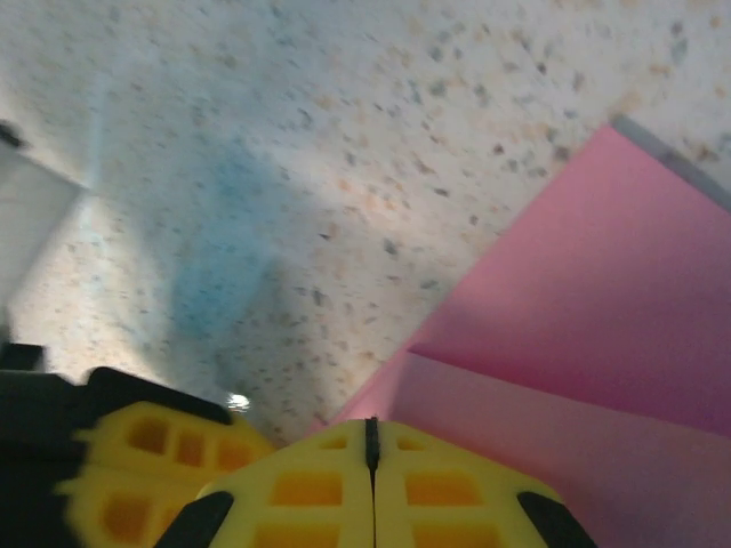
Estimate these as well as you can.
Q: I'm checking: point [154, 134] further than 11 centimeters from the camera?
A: yes
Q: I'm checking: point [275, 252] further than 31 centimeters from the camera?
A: no
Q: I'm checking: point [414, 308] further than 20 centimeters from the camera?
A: no
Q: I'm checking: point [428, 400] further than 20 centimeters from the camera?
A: no
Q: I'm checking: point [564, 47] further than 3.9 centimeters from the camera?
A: yes
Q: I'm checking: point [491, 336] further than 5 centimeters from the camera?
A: yes
